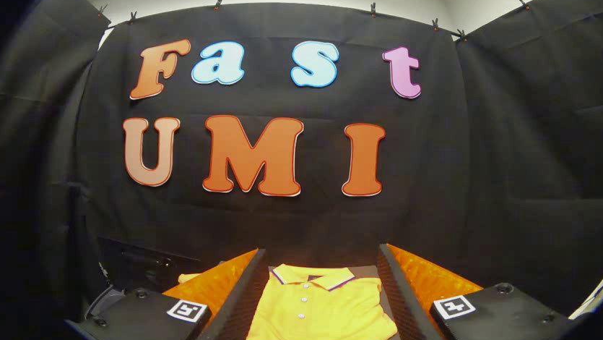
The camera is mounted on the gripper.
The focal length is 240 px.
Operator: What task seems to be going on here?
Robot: Handling or folding a yellow shirt
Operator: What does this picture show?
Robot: A gripper with two orange-and-black fingers is in front of a yellow collared shirt, with a black curtain behind bearing colourful letters that read "Fast UMI".
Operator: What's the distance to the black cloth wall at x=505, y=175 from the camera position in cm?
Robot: 71.8cm
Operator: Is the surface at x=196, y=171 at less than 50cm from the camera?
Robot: No
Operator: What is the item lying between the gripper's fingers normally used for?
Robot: Wearing on the upper body
